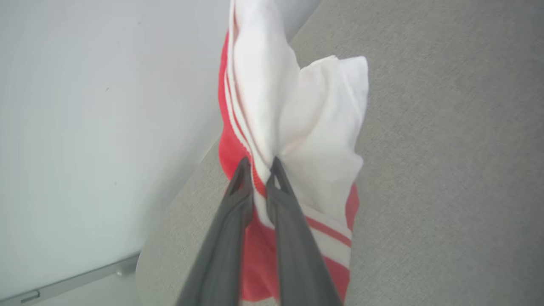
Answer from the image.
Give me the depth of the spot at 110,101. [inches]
13.7 inches
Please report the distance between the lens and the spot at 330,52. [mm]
367 millimeters
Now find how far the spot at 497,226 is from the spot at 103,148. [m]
0.629 meters
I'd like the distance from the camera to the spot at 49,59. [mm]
260 millimeters
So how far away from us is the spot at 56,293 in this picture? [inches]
19.3 inches
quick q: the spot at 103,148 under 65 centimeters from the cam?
yes
